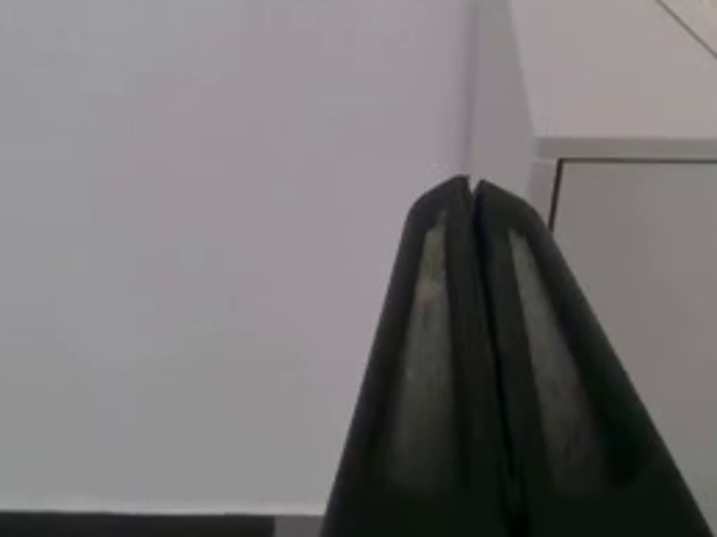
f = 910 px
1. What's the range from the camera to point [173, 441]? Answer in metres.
Approx. 0.981 metres.
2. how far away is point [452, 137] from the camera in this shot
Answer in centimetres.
Approx. 71.4 centimetres.
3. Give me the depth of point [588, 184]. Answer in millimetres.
Approx. 358 millimetres.
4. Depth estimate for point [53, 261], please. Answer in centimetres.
Approx. 81.2 centimetres.
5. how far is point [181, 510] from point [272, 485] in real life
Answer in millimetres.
Approx. 118 millimetres.
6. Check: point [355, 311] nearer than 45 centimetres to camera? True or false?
False.
